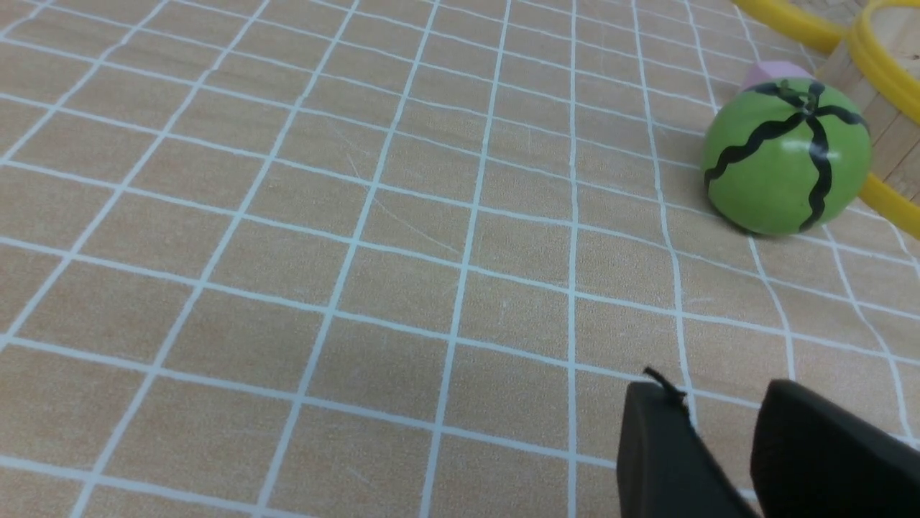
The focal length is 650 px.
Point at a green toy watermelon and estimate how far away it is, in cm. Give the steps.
Pixel: (787, 155)
Edges: (768, 83), (805, 229)
Apparent size = sqrt((805 - 768)^2 + (229 - 83)^2) = 151 px
Actual size: about 7.1 cm
Distance = focal length * actual size / apparent size = 650 * 7.1 / 151 = 30.6 cm
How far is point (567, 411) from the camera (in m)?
0.24
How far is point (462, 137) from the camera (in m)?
0.34
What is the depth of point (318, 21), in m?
0.39
